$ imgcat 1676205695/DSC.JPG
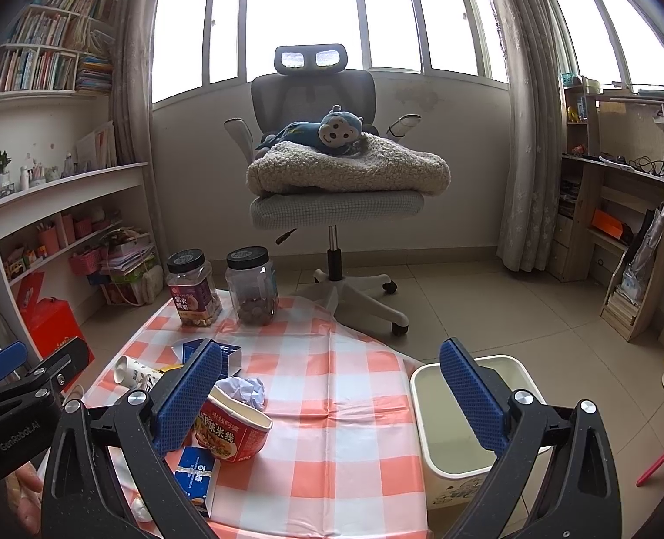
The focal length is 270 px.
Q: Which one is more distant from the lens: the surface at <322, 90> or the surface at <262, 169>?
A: surface at <322, 90>
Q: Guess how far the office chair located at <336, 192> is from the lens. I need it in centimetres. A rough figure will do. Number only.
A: 66
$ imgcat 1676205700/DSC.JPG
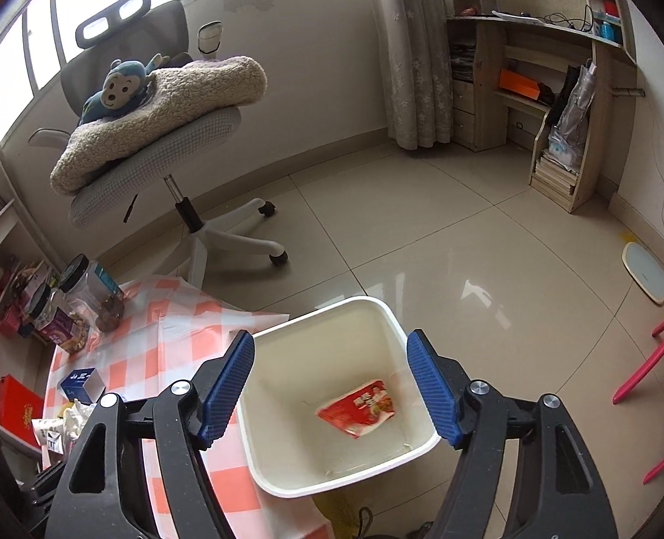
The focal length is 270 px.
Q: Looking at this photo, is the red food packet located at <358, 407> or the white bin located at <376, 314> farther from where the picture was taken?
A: red food packet
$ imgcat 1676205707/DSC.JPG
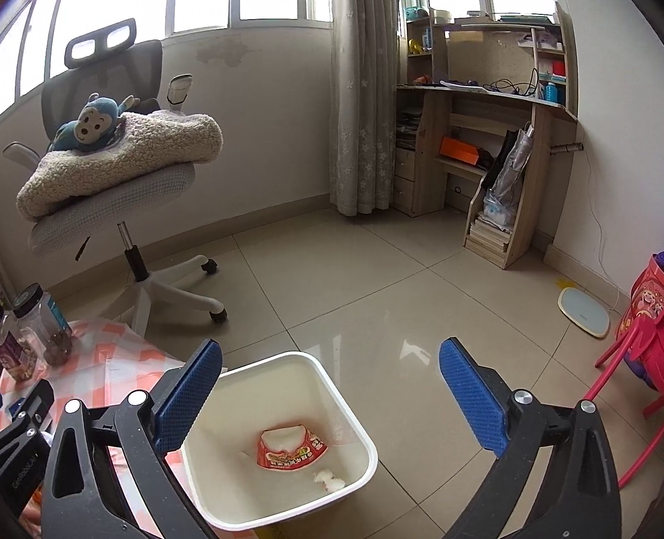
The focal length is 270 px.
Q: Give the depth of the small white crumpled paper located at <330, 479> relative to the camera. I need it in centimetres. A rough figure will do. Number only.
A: 39
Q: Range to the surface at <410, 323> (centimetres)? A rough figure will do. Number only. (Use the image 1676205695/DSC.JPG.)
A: 99
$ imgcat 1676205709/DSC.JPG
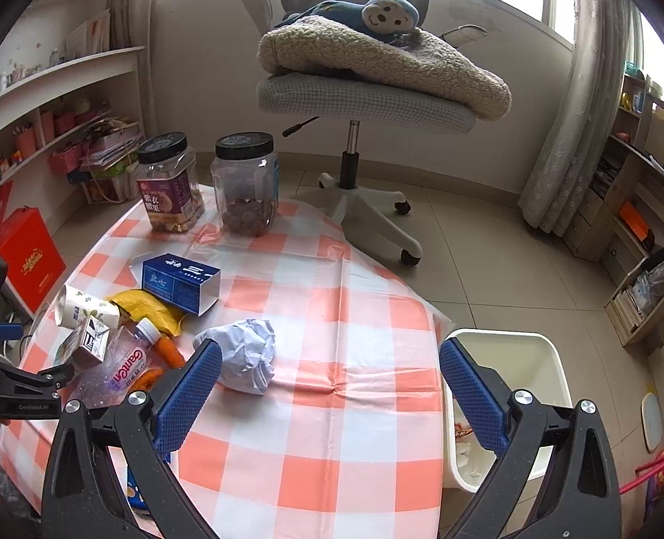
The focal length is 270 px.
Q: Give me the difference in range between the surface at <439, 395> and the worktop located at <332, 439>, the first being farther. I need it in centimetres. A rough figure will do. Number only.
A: 4
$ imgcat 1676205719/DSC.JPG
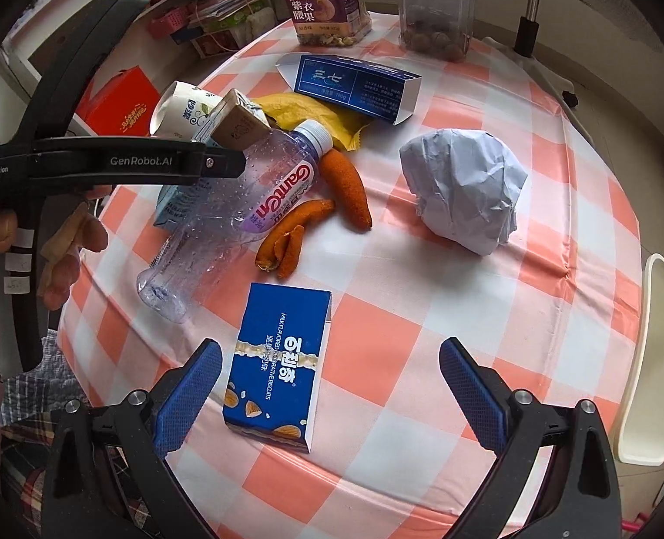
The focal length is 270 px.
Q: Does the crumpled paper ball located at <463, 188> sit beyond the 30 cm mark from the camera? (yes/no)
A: No
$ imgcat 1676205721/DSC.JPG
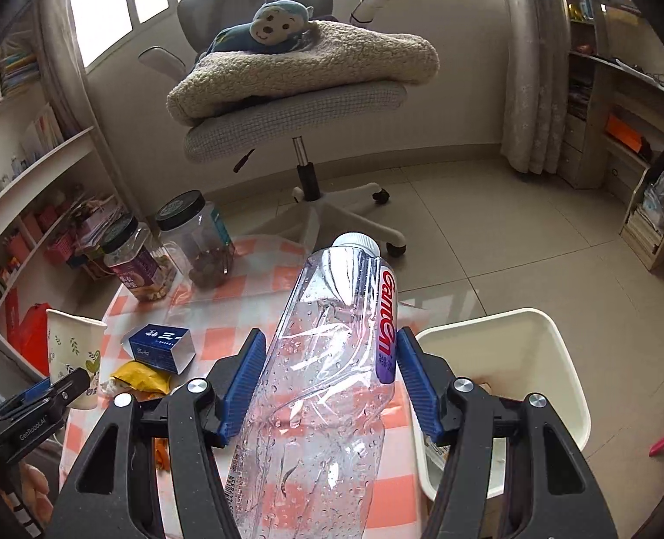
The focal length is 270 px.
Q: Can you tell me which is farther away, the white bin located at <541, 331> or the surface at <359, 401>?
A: white bin located at <541, 331>
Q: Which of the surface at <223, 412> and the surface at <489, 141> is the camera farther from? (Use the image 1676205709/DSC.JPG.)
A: surface at <489, 141>
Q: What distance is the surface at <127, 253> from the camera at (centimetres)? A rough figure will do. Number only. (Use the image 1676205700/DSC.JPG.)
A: 118
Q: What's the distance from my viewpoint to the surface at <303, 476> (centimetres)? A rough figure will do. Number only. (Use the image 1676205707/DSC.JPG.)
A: 39
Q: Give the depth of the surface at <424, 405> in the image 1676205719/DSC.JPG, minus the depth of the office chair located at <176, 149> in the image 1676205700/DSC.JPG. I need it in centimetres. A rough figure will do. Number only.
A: -28
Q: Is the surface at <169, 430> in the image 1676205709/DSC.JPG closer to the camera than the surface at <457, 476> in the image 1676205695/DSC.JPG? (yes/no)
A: Yes
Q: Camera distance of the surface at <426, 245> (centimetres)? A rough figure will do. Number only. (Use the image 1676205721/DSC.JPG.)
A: 81
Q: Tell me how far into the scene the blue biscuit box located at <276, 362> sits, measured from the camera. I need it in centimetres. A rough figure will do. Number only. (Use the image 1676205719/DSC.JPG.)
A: 15
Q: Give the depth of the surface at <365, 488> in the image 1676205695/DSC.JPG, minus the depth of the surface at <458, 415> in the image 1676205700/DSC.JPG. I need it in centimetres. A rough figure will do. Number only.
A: 18
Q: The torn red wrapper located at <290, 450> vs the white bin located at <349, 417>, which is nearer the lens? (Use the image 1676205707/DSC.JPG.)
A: white bin
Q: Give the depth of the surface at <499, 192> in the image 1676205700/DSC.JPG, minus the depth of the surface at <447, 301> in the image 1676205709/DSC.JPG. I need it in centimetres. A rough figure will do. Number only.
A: 15
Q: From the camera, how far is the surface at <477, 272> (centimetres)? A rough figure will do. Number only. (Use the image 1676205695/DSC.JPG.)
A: 133
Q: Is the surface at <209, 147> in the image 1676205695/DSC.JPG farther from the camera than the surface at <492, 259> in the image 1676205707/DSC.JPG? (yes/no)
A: Yes
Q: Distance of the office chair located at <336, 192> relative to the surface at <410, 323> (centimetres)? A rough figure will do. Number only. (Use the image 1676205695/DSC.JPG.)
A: 60
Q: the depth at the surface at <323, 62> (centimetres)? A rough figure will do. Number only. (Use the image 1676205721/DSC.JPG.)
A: 36
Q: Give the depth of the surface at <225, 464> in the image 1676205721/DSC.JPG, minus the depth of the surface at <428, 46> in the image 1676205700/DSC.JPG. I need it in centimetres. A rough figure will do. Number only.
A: -56
